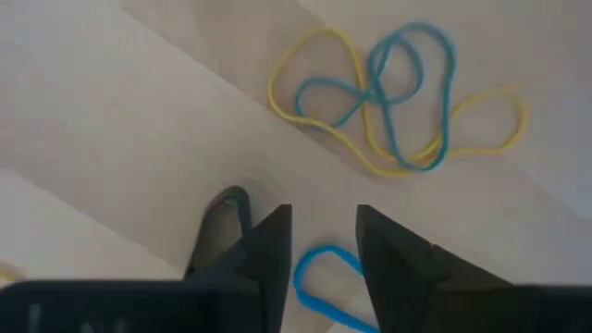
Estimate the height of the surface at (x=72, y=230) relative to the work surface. 0.0 cm
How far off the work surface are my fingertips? 4.3 cm
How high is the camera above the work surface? 14.7 cm
